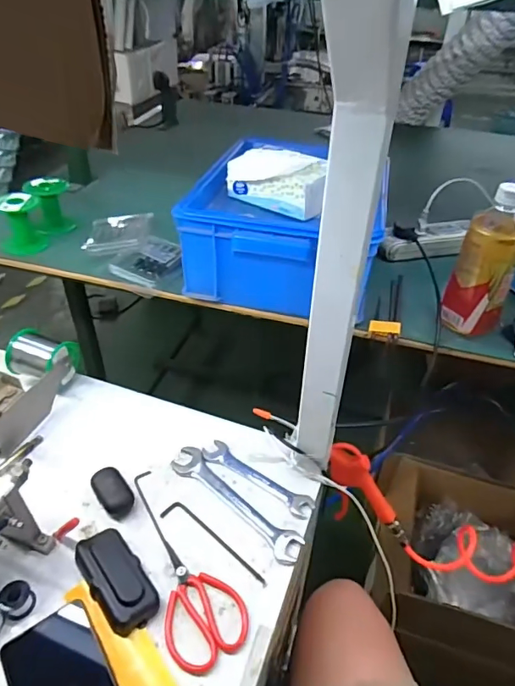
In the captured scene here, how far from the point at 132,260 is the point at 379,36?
490mm

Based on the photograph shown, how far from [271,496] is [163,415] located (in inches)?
8.07

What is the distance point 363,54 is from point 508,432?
3.400 ft

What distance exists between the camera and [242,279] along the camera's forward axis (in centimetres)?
61.8

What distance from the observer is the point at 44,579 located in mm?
514

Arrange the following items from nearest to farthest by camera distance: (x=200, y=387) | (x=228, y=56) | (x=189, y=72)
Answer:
1. (x=200, y=387)
2. (x=228, y=56)
3. (x=189, y=72)

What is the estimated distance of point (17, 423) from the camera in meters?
0.620

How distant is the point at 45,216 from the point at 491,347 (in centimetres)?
69.4

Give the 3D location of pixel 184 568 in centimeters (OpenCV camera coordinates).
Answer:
(-7.9, 24.2, 50.6)

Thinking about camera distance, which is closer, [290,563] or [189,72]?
[290,563]

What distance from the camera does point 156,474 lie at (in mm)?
597

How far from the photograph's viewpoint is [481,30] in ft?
3.510

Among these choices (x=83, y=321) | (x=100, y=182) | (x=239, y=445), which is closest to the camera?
(x=239, y=445)

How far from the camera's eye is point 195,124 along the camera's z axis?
4.205 ft

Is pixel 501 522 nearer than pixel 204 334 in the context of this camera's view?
Yes

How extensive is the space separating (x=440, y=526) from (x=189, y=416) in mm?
598

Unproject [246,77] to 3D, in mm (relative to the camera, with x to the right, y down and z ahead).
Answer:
(-42, -969, 1722)

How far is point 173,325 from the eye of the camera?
1645mm

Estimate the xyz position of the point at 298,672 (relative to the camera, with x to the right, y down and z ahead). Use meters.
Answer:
(0.050, 0.400, 0.574)

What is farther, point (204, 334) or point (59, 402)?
point (204, 334)

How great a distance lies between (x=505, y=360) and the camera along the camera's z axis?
0.585m

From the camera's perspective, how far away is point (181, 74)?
197.0 cm

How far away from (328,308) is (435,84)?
1054mm
